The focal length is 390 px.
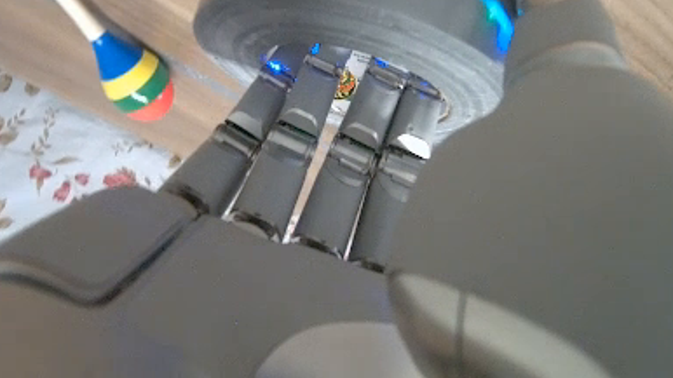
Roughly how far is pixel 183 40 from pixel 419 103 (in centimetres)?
28.8

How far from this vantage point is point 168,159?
24.27 inches

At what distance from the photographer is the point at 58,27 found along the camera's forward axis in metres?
0.375

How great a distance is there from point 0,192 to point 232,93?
1.231 feet

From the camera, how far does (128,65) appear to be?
33.6cm

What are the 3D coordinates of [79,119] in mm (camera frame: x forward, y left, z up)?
(566, 385, 98)

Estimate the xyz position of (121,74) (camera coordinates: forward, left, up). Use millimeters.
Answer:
(335, 192, 96)

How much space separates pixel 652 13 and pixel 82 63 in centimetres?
51.3

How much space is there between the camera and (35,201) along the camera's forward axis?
52.8 centimetres

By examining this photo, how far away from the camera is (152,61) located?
0.351 meters

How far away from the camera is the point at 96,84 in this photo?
0.466 meters

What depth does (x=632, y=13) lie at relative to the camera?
204mm

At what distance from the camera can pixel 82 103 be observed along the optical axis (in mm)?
538

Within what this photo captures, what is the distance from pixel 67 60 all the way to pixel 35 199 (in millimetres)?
207
